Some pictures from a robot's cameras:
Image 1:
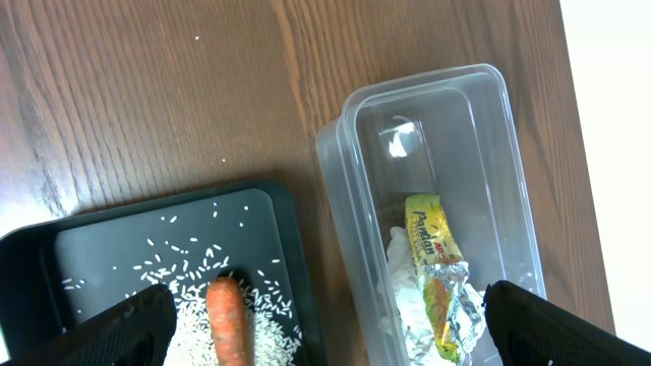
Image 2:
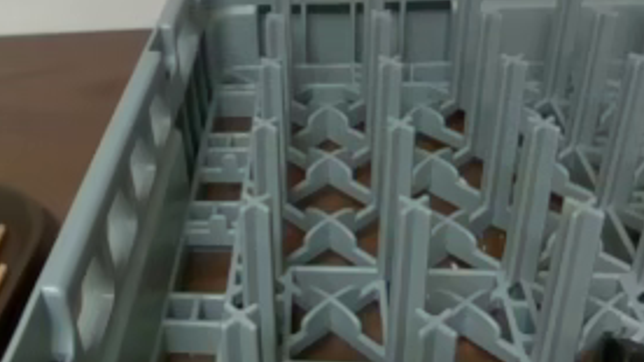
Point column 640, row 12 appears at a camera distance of 44.7 centimeters.
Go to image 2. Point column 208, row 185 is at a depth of 41.3 centimeters.
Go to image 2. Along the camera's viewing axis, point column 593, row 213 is 26.2 centimeters out.
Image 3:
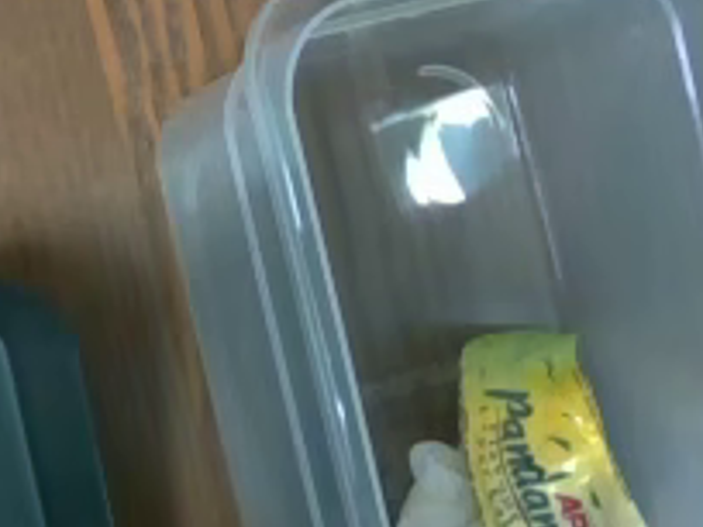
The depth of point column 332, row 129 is 31.8 centimeters.
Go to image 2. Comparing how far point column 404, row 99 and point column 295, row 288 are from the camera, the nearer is point column 295, row 288.
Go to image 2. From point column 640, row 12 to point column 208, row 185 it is 25.8 centimeters.
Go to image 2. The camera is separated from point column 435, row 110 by 46.3 centimeters.
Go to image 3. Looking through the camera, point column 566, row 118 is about 33.1 centimeters away.
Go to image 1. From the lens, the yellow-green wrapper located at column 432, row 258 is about 30.3 centimeters away.
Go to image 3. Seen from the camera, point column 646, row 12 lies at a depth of 29.0 centimeters.
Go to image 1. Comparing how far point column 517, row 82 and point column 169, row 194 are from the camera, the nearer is point column 169, row 194.
